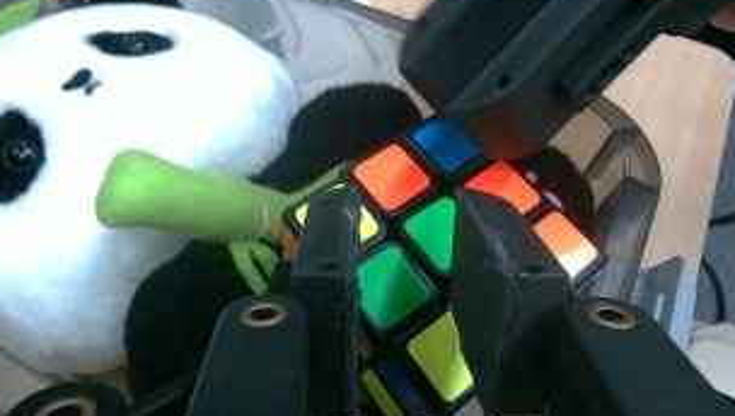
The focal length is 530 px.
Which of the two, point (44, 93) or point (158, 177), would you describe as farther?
point (44, 93)

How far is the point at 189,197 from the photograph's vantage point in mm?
127

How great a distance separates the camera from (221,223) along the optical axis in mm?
135

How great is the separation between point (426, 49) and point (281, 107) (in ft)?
0.251

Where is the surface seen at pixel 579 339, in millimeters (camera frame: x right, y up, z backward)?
(26, -16, -65)

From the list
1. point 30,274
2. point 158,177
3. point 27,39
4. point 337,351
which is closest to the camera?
point 337,351

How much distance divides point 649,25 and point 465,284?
6.5cm

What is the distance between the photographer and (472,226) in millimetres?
88

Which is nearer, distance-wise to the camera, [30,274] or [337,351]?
[337,351]

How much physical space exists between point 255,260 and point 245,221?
0.011 metres

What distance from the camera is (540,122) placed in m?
0.113

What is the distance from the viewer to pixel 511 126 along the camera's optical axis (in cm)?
11.2

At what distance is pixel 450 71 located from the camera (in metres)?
0.127

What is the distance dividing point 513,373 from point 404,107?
128mm

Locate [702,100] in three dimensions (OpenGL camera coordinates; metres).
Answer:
(0.235, 0.075, -0.371)

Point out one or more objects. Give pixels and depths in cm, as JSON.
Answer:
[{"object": "green bamboo stalk", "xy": [182, 199], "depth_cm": 12.6}, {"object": "colourful puzzle cube", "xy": [414, 252], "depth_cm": 13.0}]

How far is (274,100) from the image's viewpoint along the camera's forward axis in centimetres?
18.3

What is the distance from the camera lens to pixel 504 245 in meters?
0.079
